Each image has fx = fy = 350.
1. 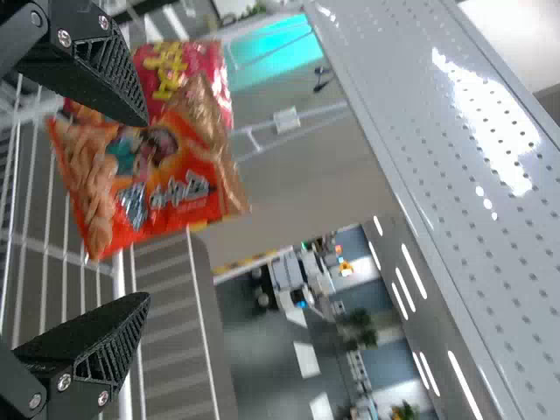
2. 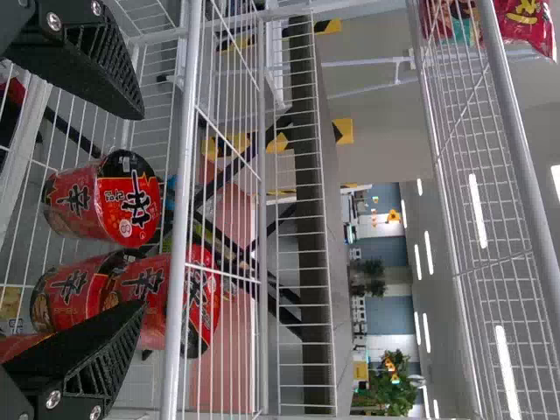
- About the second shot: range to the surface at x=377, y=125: 1616 millimeters.
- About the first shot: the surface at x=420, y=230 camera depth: 357 millimeters.
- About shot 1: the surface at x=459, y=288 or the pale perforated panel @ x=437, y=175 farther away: The pale perforated panel @ x=437, y=175.
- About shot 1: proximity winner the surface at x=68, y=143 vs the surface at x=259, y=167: The surface at x=68, y=143.
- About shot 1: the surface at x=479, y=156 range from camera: 378 millimeters.
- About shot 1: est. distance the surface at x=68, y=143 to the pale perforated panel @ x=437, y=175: 409 millimeters.
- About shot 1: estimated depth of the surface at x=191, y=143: 381 millimeters.
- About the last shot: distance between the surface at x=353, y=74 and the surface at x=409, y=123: 391 millimeters.
